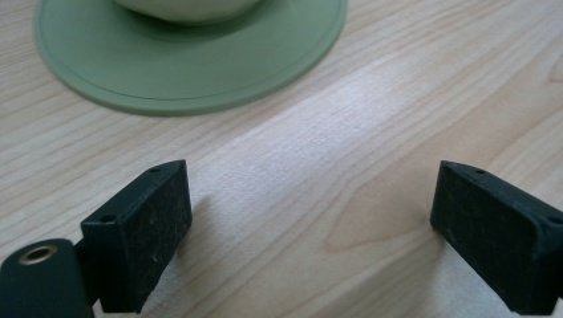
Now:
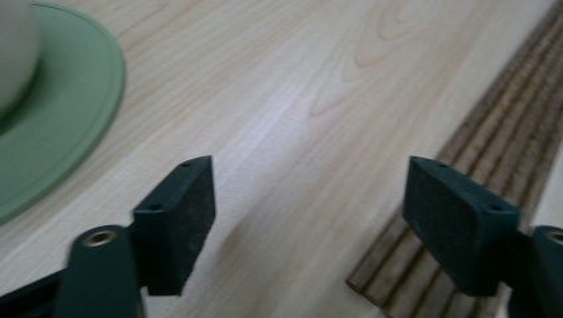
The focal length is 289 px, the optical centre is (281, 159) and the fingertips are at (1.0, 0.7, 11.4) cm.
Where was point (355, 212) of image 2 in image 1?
out of view
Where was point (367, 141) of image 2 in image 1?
out of view
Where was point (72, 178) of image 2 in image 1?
[300, 81]
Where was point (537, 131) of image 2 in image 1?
out of view
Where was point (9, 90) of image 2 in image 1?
out of view
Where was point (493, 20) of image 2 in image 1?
out of view
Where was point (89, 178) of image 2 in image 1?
[317, 84]
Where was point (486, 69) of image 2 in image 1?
out of view
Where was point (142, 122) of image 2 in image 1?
[365, 47]
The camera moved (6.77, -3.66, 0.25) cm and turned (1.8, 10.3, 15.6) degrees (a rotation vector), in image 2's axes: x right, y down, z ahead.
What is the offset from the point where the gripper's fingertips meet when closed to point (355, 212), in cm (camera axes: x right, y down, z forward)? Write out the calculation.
Same point in image 1: out of view, so can't triangulate
Depth by eye ~ 12.0 cm
Right of the camera = (x - centre x) * depth / focal length = (355 - 281) * 12.0 / 289 = 3.1 cm
Down from the camera = (y - centre y) * depth / focal length = (212 - 159) * 12.0 / 289 = 2.2 cm
From the fingertips = (right, down, depth) - fingertips = (3.1, 2.2, 12.0) - (1.0, 0.7, 11.4) = (2.1, 1.5, 0.6) cm
Is that point where the fingertips would close? maybe
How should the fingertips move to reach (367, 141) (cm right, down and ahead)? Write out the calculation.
Same point in image 1: out of view, so can't triangulate
Depth by eye ~ 13.8 cm
Right of the camera = (x - centre x) * depth / focal length = (367 - 281) * 13.8 / 289 = 4.1 cm
Down from the camera = (y - centre y) * depth / focal length = (141 - 159) * 13.8 / 289 = -0.9 cm
From the fingertips = (right, down, depth) - fingertips = (4.1, -0.9, 13.8) - (1.0, 0.7, 11.4) = (3.1, -1.6, 2.4) cm
Is that point where the fingertips would close? no
